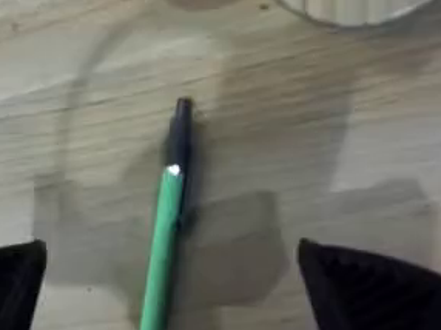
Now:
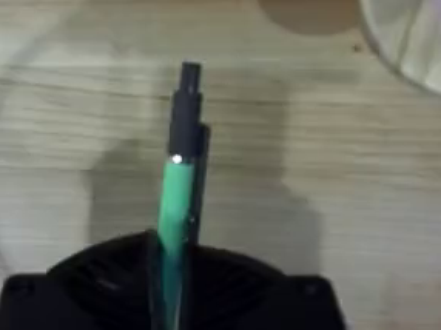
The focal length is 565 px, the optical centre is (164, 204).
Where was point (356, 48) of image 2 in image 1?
[263, 7]
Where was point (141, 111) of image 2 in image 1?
[83, 119]
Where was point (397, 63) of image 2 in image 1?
[304, 10]
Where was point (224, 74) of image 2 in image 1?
[148, 66]
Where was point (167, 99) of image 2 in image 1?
[104, 104]
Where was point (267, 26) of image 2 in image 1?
[174, 12]
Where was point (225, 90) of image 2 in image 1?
[153, 79]
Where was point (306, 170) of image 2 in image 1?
[248, 133]
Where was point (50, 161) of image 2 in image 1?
[15, 184]
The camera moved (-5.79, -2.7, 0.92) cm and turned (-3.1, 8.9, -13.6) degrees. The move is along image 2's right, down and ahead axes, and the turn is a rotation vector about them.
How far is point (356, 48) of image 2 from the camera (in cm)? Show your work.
Same point in image 1: (263, 7)
Lens distortion: small
Without the rotation = (263, 7) rotated by (3.1, -8.9, 13.6) degrees = (223, -4)
Parallax in x = 223 − 356 = -133 px
Pixels from centre = 223 − 164 = 59 px
Depth = (focal length × move right − pixels from centre × move ahead) ÷ parallax = (565 × (-5.79) − 59 × 0.92) ÷ (-133) = (-3271.35 − 54.28) ÷ (-133) = -3325.63 ÷ (-133) = 25.0 cm
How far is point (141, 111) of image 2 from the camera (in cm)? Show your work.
Same point in image 1: (83, 119)
Lens distortion: small
Without the rotation = (83, 119) rotated by (3.1, -8.9, 13.6) degrees = (17, 56)
Parallax in x = 17 − 141 = -124 px
Pixels from centre = 17 − 164 = -147 px
Depth = (focal length × move right − pixels from centre × move ahead) ÷ parallax = (565 × (-5.79) − (-147) × 0.92) ÷ (-124) = (-3271.35 − (-135.24)) ÷ (-124) = -3136.11 ÷ (-124) = 25.3 cm
